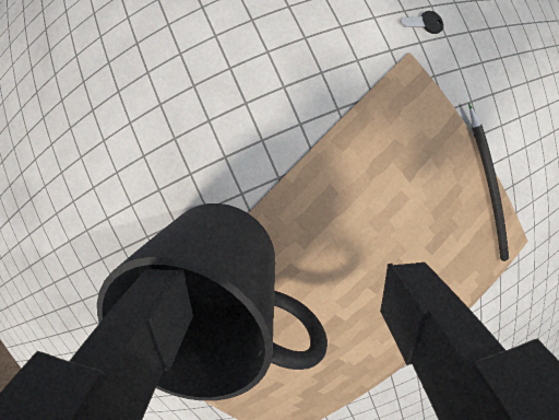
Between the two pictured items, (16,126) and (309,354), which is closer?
(309,354)

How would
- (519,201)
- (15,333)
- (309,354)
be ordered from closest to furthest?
(309,354), (519,201), (15,333)

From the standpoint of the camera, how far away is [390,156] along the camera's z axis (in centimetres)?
17.4

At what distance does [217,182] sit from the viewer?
0.181 m

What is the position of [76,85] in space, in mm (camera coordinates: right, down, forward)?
(-158, -97, 162)

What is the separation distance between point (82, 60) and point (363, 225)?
24.8 centimetres

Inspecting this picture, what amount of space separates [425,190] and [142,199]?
0.664 ft

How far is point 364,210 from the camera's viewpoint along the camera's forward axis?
0.183 metres

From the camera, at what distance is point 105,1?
145 millimetres

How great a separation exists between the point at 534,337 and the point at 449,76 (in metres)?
0.341

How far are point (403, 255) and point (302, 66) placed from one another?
15.0cm

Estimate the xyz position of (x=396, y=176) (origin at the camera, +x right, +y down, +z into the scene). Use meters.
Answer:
(0.080, -0.023, 0.177)

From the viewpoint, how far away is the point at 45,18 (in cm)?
14.3

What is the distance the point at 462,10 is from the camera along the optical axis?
0.482 feet

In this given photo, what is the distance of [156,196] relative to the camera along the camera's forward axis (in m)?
0.183

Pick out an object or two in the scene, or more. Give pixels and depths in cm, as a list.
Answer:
- mug [219, 318]: 18.1 cm
- pen [490, 184]: 17.1 cm
- key [425, 22]: 14.9 cm

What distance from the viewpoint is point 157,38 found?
15.6cm

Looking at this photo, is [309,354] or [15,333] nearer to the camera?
[309,354]
